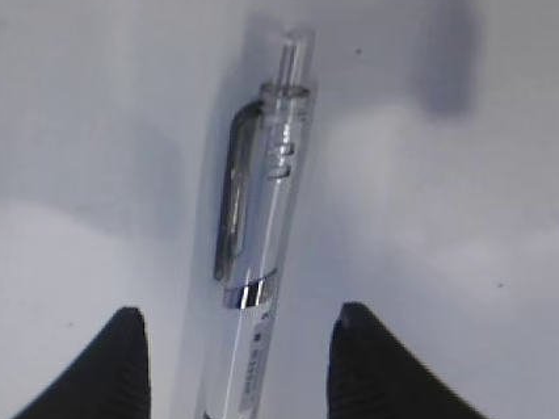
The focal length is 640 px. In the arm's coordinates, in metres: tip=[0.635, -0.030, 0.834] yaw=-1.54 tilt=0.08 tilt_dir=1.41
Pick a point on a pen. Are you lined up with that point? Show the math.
Pen: at (268, 135)
Where the gripper would land: (241, 251)
Offset right in the image ≈ 0.005 m
Offset up in the image ≈ 0.027 m
Image right, in the arm's axes = (cos(yaw), sin(yaw)) = (cos(-1.54), sin(-1.54)) = (0.031, -1.000)
Image up, in the arm's axes = (-sin(yaw), cos(yaw)) = (1.000, 0.031)
Move = offset right × image right + offset up × image up = 0.005 × (0.031, -1.000) + 0.027 × (1.000, 0.031) = (0.027, -0.004) m
Goal = tip + move = (0.635, -0.030) + (0.027, -0.004) = (0.662, -0.034) m
Distance to move = √(0.027² + (-0.004)²) = 0.027 m
Lined up (within 0.02 m)? 0.027 ≥ 0.02, so no
